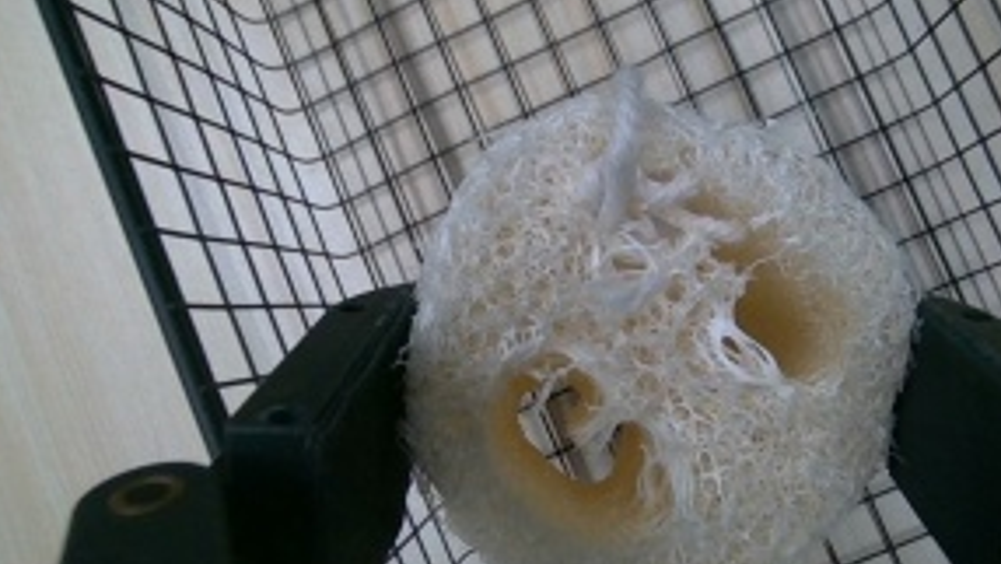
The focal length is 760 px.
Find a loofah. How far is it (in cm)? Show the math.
Position in the image: (666, 299)
Endpoints: (424, 267), (883, 457)
Apparent size = sqrt((883 - 424)^2 + (457 - 267)^2) = 497 px
Real size: about 5.2 cm
Depth = focal length * real size / apparent size = 760 * 5.2 / 497 = 8.0 cm
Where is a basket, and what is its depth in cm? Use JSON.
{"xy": [316, 15], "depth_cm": 19.7}
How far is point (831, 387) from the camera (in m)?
0.075
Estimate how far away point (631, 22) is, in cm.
18.9
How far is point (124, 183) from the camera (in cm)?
11.6
